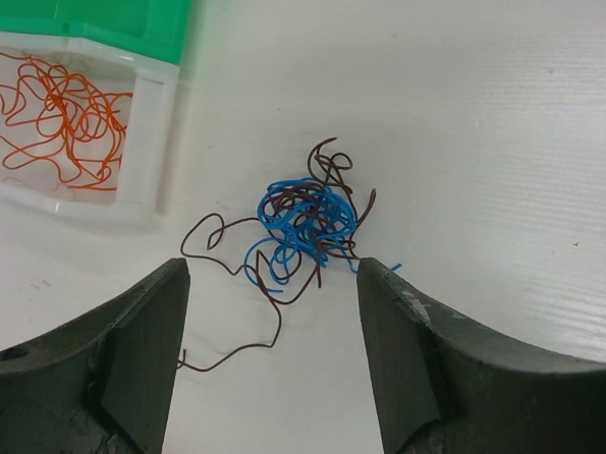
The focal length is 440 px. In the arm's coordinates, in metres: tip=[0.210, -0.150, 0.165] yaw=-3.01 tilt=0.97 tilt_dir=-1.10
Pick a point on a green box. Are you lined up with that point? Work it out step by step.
Green box: at (116, 5)
Spot straight below the gripper: (378, 241)
Gap right in the picture ≈ -0.220 m
Gap up in the picture ≈ 0.202 m
Picture right, in the arm's axes = (cos(yaw), sin(yaw)) = (cos(-3.01), sin(-3.01)) = (-0.991, -0.131)
Picture up, in the arm's axes = (-sin(yaw), cos(yaw)) = (0.131, -0.991)
Move = gap right × picture right + gap up × picture up = -0.220 × (-0.991, -0.131) + 0.202 × (0.131, -0.991) = (0.244, -0.171) m
Target = tip + move = (0.210, -0.150) + (0.244, -0.171) = (0.454, -0.321) m
Distance to move = √(0.244² + (-0.171)²) = 0.298 m
Lined up (within 0.02 m)? 0.298 ≥ 0.02, so no
